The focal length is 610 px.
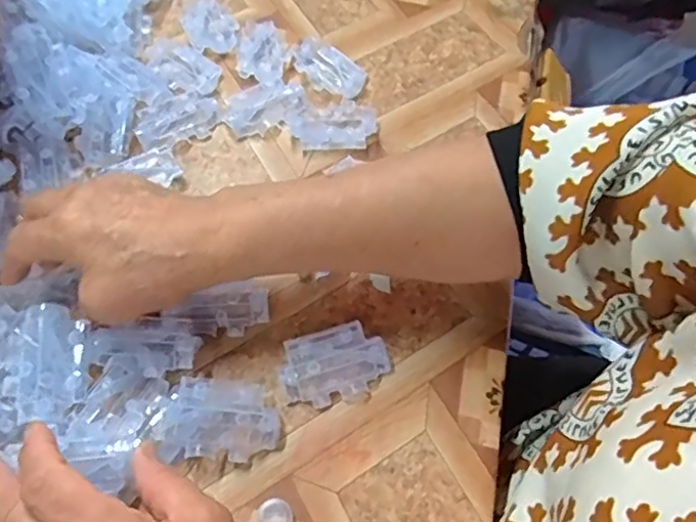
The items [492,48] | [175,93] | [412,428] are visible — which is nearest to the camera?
[412,428]

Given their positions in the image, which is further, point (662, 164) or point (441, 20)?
point (441, 20)

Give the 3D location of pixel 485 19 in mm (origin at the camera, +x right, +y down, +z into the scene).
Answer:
(127, -223, 571)

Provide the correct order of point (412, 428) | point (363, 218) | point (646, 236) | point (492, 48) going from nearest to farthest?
point (646, 236) → point (363, 218) → point (412, 428) → point (492, 48)

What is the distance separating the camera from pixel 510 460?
16.29 inches

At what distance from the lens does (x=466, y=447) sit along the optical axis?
36.3 centimetres

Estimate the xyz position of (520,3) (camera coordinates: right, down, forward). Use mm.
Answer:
(162, -242, 582)

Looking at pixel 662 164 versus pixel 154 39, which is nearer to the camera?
pixel 662 164

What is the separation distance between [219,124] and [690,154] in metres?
0.336

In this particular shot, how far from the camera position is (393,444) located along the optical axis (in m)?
0.362

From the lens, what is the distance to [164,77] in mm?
502

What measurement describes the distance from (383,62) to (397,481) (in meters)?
0.354

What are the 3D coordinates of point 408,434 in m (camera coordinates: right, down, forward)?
(0.036, 0.104, 0.366)

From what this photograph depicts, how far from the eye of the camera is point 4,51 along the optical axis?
429 millimetres

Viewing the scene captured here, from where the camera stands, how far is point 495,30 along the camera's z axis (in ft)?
1.845

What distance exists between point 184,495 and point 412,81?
379mm

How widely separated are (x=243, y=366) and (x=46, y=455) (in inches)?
5.12

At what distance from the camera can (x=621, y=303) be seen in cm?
33.4

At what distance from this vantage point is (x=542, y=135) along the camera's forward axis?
319mm

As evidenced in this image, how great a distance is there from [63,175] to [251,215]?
0.650 feet

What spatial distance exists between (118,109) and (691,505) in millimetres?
434

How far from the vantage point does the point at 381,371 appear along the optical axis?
383 mm
